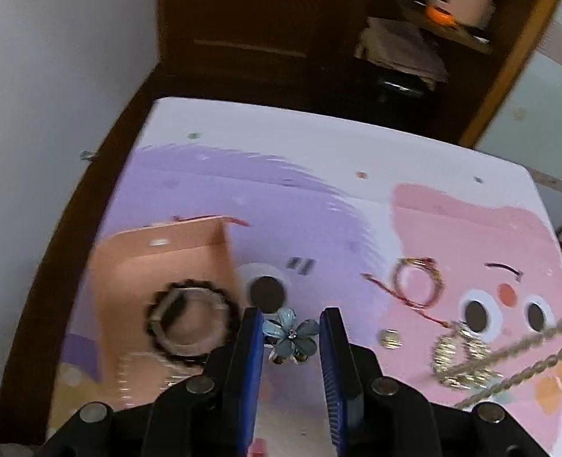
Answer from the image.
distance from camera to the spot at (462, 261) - 40.2 centimetres
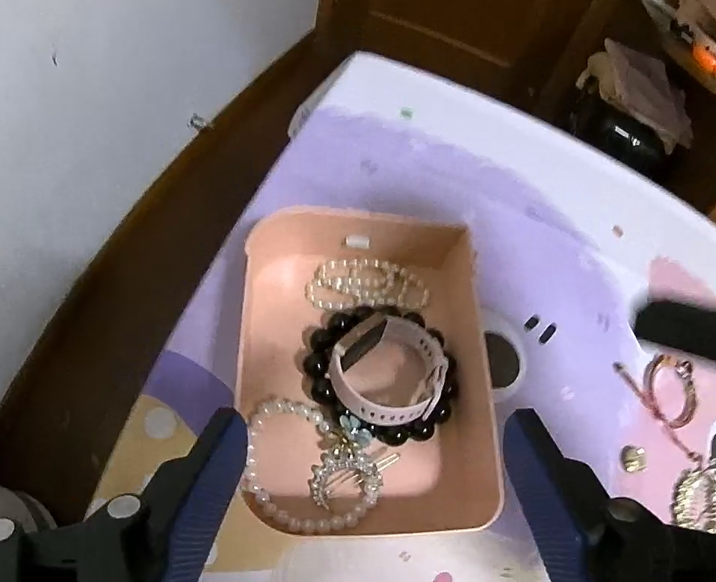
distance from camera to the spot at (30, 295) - 72.5 centimetres
